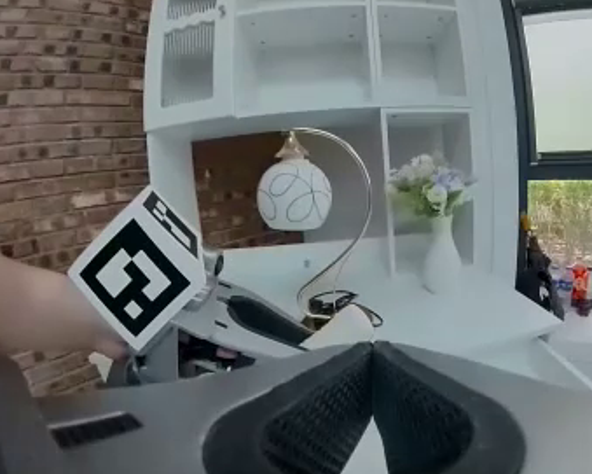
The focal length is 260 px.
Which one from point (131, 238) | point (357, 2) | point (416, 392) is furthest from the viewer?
point (357, 2)

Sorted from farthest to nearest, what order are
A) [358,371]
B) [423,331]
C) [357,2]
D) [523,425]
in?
[357,2]
[423,331]
[358,371]
[523,425]

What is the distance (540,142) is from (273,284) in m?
1.279

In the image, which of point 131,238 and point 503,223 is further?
point 503,223

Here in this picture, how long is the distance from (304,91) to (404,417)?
1016 millimetres

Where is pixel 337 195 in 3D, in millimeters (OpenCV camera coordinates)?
(176, -181, 1121)

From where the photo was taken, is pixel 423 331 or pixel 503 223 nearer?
pixel 423 331

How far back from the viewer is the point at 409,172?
1.834 feet

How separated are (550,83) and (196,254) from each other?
1.460 meters

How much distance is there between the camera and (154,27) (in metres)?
0.700

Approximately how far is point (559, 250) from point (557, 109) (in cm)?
70.6

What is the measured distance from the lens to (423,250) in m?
0.923

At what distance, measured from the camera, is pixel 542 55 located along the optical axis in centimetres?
68.7

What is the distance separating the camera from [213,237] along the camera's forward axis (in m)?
1.228

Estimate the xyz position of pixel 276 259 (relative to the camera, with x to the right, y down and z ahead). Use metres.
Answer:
(-0.075, 0.087, 1.037)

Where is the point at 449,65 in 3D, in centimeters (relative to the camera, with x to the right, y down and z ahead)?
(47.8, -57.1, 65.9)

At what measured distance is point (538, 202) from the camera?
35.69 inches

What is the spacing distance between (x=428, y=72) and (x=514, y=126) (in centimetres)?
38.6

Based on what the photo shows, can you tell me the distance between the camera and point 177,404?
0.229 feet

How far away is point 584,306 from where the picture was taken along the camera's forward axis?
0.728 metres

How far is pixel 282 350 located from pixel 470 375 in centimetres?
14.1

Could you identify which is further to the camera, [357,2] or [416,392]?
[357,2]

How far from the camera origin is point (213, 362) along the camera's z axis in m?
0.181
